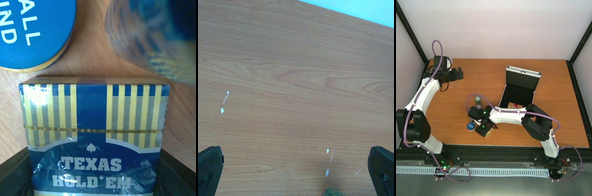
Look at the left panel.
Find the depth of the round blue disc @ (x=20, y=28). I need it in inches.

2.4 inches.

For this image, determine the depth of the spot at pixel (x=98, y=20). I need it in inches.

3.1 inches.

Estimate the camera's range to the spot at pixel (x=19, y=80). I need it in inches.

3.4 inches.

Tell me the distance between the round blue disc @ (x=20, y=28) and the spot at pixel (x=98, y=20). I need it in inches.

1.4 inches.

